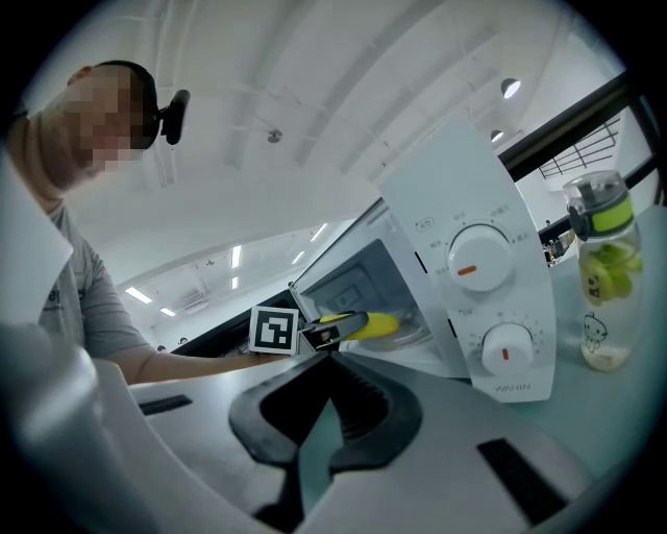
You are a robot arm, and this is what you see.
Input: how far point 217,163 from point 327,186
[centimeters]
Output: 238.7 centimeters
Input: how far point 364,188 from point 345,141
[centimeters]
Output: 171.0 centimeters
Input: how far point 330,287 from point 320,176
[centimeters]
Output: 383.0 centimeters
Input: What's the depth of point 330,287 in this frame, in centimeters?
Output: 46.4 centimeters
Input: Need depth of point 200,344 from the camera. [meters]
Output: 0.270 meters
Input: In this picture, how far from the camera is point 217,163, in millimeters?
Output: 1925 millimeters
